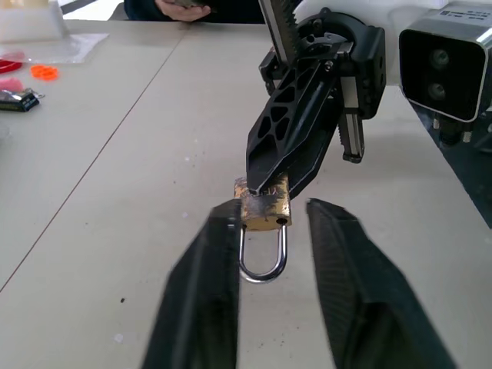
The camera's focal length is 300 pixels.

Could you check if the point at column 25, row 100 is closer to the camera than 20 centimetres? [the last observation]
nope
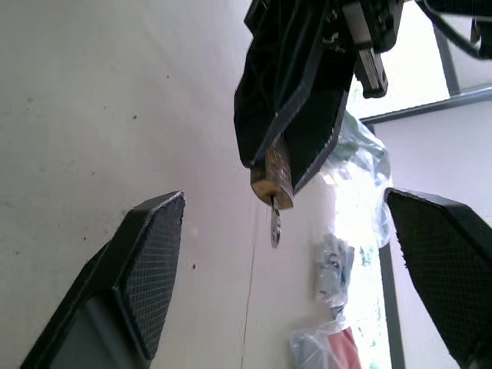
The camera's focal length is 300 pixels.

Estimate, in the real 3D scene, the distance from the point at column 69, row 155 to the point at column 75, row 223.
In the real scene, the point at column 69, row 155 and the point at column 75, row 223 are separated by 3.4 centimetres, point to point.
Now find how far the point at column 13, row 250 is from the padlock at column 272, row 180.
The Euclidean distance from the padlock at column 272, row 180 to the point at column 13, row 250 measures 10.9 centimetres.
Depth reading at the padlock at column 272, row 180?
Seen from the camera, the padlock at column 272, row 180 lies at a depth of 10.5 centimetres.
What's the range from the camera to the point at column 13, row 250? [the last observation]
The camera sees the point at column 13, row 250 at a depth of 12.2 centimetres.
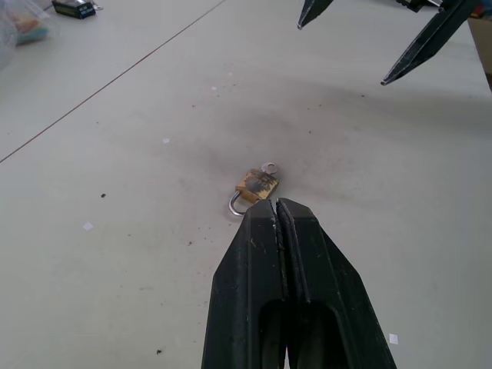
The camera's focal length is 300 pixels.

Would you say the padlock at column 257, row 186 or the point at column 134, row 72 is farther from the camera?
Of the padlock at column 257, row 186 and the point at column 134, row 72, the more distant from the viewpoint is the point at column 134, row 72.
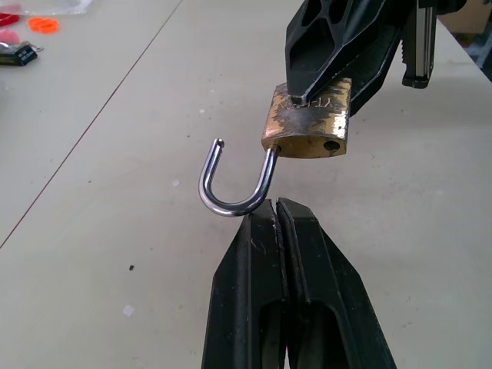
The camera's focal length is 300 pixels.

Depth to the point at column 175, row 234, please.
The distance from the camera to the point at column 175, row 234 is 19.4 centimetres.
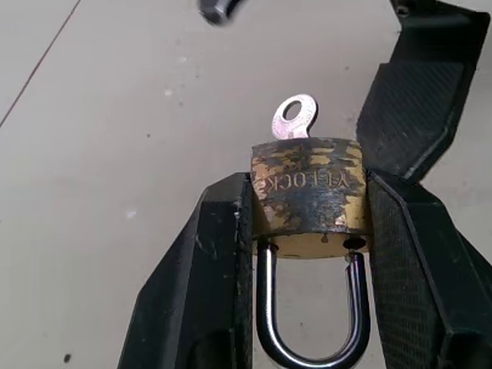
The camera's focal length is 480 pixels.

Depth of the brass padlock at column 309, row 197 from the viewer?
From where the picture was taken, the brass padlock at column 309, row 197 is about 9.3 centimetres away.
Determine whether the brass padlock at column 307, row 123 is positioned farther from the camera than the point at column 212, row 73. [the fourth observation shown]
nope
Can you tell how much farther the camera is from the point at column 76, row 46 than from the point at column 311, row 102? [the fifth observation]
The depth offset of the point at column 76, row 46 relative to the point at column 311, row 102 is 22.2 centimetres.
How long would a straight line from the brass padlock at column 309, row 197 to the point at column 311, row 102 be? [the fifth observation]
The segment joining the brass padlock at column 309, row 197 and the point at column 311, row 102 has a length of 3.0 centimetres.
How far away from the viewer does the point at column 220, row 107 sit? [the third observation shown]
The camera depth at the point at column 220, row 107 is 28.8 centimetres.
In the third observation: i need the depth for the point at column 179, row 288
The point at column 179, row 288 sits 16.9 centimetres from the camera.
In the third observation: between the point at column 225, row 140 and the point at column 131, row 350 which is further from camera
Seen from the camera, of the point at column 225, row 140 and the point at column 131, row 350 the further one is the point at column 225, row 140.
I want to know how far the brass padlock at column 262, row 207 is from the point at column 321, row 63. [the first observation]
The segment joining the brass padlock at column 262, row 207 and the point at column 321, row 63 has a length of 7.5 centimetres.
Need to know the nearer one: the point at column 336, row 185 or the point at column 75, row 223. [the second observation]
The nearer to the camera, of the point at column 336, row 185 and the point at column 75, row 223, is the point at column 75, row 223.
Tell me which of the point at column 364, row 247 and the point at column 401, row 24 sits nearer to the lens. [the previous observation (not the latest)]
Of the point at column 364, row 247 and the point at column 401, row 24, nearest the camera position is the point at column 401, row 24.
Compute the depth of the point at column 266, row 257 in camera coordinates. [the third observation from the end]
Seen from the camera, the point at column 266, row 257 lies at a depth of 6.6 centimetres.
